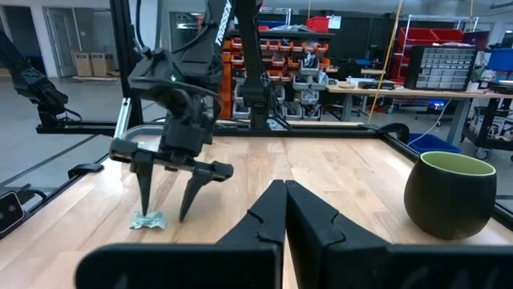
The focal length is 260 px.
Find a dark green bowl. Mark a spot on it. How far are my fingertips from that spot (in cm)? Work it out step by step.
Where the fingertips would meet: pixel (280, 189), depth ≈ 10.9 cm
Dark green bowl: pixel (451, 185), depth ≈ 32.8 cm
Ahead = object depth - fingertip depth = 32.8 - 10.9 = 21.9 cm
Right of the fingertips ≈ 24.0 cm
Down from the fingertips ≈ 3.2 cm
Total distance = sqrt(ahead^2 + right^2 + down^2) = sqrt(21.9^2 + 24.0^2 + 3.2^2) = 32.6 cm
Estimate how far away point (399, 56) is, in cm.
342.5
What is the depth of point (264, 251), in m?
0.036
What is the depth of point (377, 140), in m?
0.756
